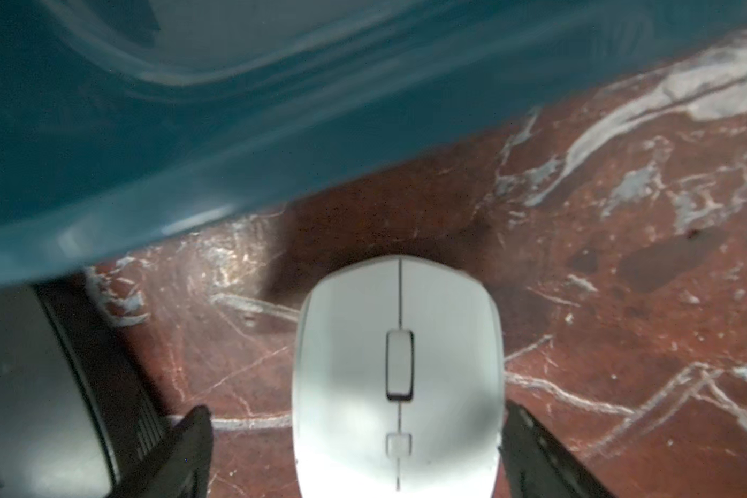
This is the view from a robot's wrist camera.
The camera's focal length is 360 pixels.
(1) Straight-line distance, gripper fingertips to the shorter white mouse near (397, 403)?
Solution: 1.2 centimeters
